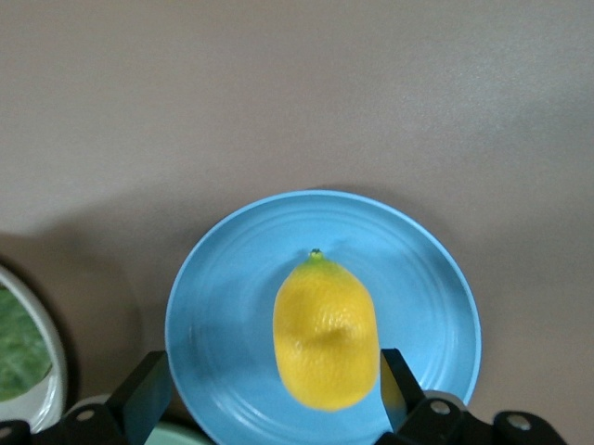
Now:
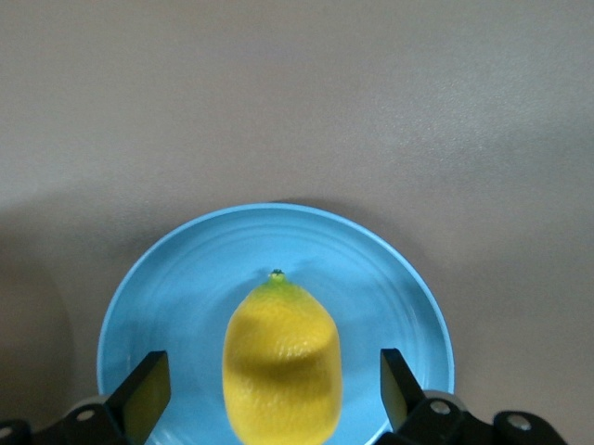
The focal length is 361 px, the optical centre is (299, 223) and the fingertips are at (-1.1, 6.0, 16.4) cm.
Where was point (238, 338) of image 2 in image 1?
[286, 309]
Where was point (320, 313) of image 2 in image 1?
[356, 285]
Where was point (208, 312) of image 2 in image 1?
[256, 290]
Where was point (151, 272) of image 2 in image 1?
[204, 258]
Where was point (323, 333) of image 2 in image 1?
[359, 301]
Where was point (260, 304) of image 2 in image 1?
[303, 278]
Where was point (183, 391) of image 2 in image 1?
[238, 361]
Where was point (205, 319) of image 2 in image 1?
[254, 296]
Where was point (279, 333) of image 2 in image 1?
[321, 302]
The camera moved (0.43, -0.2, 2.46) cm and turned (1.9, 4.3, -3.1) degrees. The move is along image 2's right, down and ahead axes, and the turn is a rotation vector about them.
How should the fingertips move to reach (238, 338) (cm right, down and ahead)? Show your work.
Match in image 1: (286, 309)
Lens distortion: small, but there's too little parallax to triangulate reliably
Depth by eye ≈ 16.6 cm
Right of the camera = (x - centre x) * depth / focal length = (238 - 299) * 16.6 / 361 = -2.8 cm
Down from the camera = (y - centre y) * depth / focal length = (338 - 223) * 16.6 / 361 = 5.3 cm
From the fingertips = (right, down, depth) - fingertips = (-2.8, 5.3, 16.6) - (-1.1, 6.0, 16.4) = (-1.7, -0.7, 0.2) cm
Would closing now pinch that exact spot? yes
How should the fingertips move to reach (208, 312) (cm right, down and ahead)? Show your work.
Match in image 1: (256, 290)
Lens distortion: small
Corrected for the turn = (256, 290) rotated by (-1.9, -4.3, 3.1) degrees = (224, 300)
Disparity in x = 224 - 208 = 16 px
Pixels from centre = 224 - 299 = -75 px
Depth = (focal length * move right - pixels from centre * move ahead) / disparity = (361 * 0.43 - (-75) * 2.46) / 16 = (155.23 - (-184.5)) / 16 = 339.73 / 16 = 21.2 cm
Right of the camera = (x - centre x) * depth / focal length = (208 - 299) * 21.2 / 361 = -5.3 cm
Down from the camera = (y - centre y) * depth / focal length = (312 - 223) * 21.2 / 361 = 5.2 cm
From the fingertips = (right, down, depth) - fingertips = (-5.3, 5.2, 21.2) - (-1.1, 6.0, 16.4) = (-4.2, -0.8, 4.8) cm
Would closing now pinch that exact spot? no
